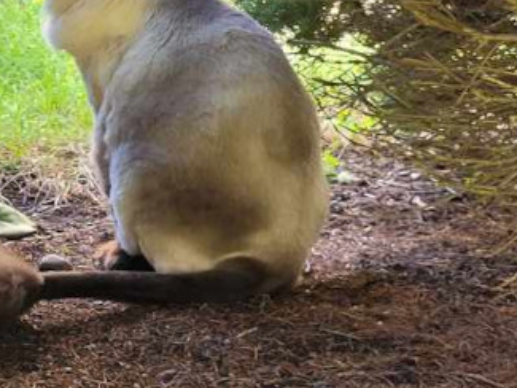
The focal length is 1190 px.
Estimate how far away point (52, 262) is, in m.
3.44
